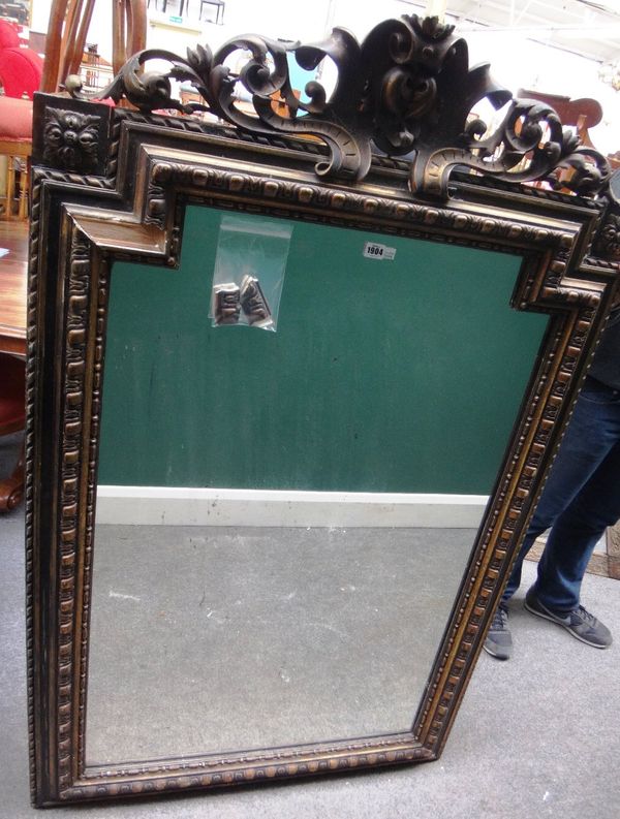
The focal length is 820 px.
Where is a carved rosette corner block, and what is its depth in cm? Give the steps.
Position in the image: (71, 140)
Edges: (56, 108), (86, 172)
Span in pixels = √((86 − 56)² + (172 − 108)²) = 71 px
Physical span ≈ 10.4 cm
Depth = focal length × physical span ÷ span in pixels = 820 × 10.4 ÷ 71 = 120.1 cm
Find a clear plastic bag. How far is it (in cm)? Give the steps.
Position in the image: (249, 272)
Edges: (242, 324), (257, 216)
Span in pixels = √((257 − 242)² + (324 − 216)²) = 109 px
Physical span ≈ 18.8 cm
Depth = focal length × physical span ÷ span in pixels = 820 × 18.8 ÷ 109 = 141.4 cm
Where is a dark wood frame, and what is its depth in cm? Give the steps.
Position in the image: (72, 359)
Edges: (52, 804), (377, 158)
Span in pixels = √((377 − 52)² + (804 − 158)²) = 723 px
Physical span ≈ 121.7 cm
Depth = focal length × physical span ÷ span in pixels = 820 × 121.7 ÷ 723 = 138.0 cm
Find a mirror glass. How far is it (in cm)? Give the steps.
Position in the image: (292, 478)
Edges: (185, 755), (383, 234)
Span in pixels = √((383 − 185)² + (755 − 234)²) = 557 px
Physical span ≈ 111.3 cm
Depth = focal length × physical span ÷ span in pixels = 820 × 111.3 ÷ 557 = 163.9 cm
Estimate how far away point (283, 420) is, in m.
1.59
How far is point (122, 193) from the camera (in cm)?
124.9
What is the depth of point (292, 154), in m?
1.29
